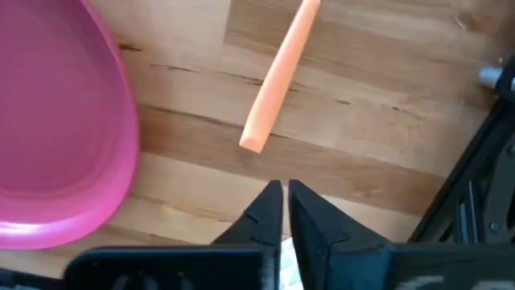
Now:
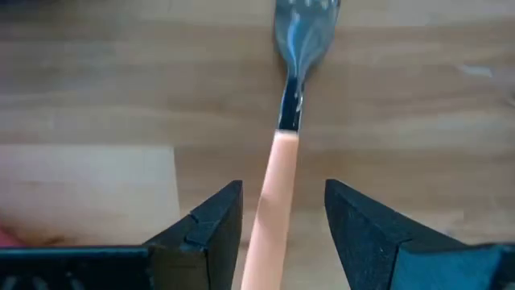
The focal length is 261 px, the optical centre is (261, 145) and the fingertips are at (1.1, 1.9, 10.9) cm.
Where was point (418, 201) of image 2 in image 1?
[384, 79]
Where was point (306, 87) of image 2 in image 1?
out of view
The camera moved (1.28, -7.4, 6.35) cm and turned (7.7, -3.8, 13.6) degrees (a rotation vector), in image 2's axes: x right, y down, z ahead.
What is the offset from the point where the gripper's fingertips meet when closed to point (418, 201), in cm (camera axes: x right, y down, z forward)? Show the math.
In image 1: (384, 79)
Lens distortion: small
Without the rotation = (384, 79) rotated by (-7.7, 3.8, -13.6) degrees = (386, 85)
Shift in y = 85 - 201 = -116 px
Pixels from centre = 85 - 145 = -60 px
Depth = (focal length · move down - pixels from centre · move ahead) / shift = (261 · (-7.4) - (-60) · 6.35) / (-116) = (-1931.4 - (-381)) / (-116) = -1550.4 / (-116) = 13.4 cm
Right of the camera = (x - centre x) · depth / focal length = (418 - 261) · 13.4 / 261 = 8.1 cm
Down from the camera = (y - centre y) · depth / focal length = (201 - 145) · 13.4 / 261 = 2.9 cm
From the fingertips = (right, down, depth) - fingertips = (8.1, 2.9, 13.4) - (1.1, 1.9, 10.9) = (7.0, 1.0, 2.5) cm
Is that point where the fingertips would close? no
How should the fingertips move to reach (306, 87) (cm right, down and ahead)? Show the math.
In image 1: out of view, so can't triangulate
Estimated depth ≈ 11.4 cm
Right of the camera = (x - centre x) · depth / focal length = (306 - 261) · 11.4 / 261 = 2.0 cm
Down from the camera = (y - centre y) · depth / focal length = (87 - 145) · 11.4 / 261 = -2.5 cm
From the fingertips = (right, down, depth) - fingertips = (2.0, -2.5, 11.4) - (1.1, 1.9, 10.9) = (0.9, -4.4, 0.5) cm
Is that point where the fingertips would close? no
